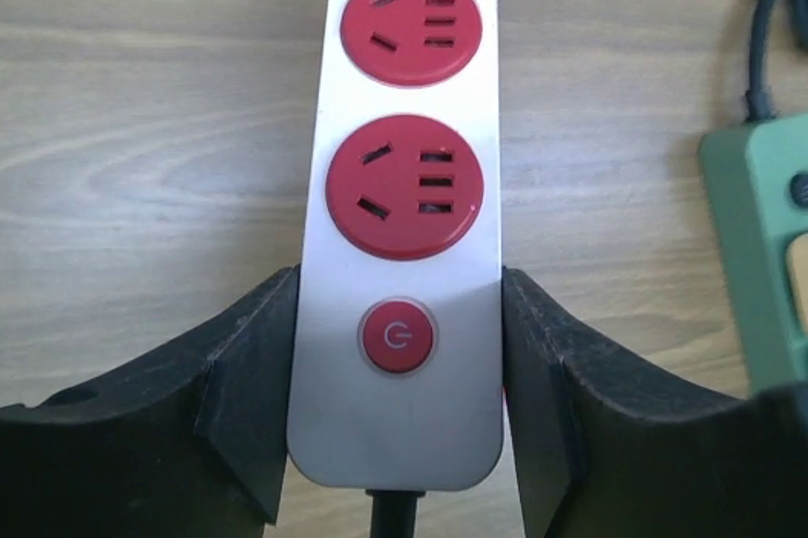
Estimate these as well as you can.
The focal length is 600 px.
Swinging the camera to the right, is the green power strip at pixel (753, 164) lost from view earlier or later than the middle of the current shot? later
Which direction, left or right, in the image should the red power button at pixel (399, 333) be carried to place it onto the green power strip at pixel (753, 164)? right
Starting at the camera, which would the arm touch after the longer straight move, the red power button at pixel (399, 333) or the green power strip at pixel (753, 164)? the green power strip
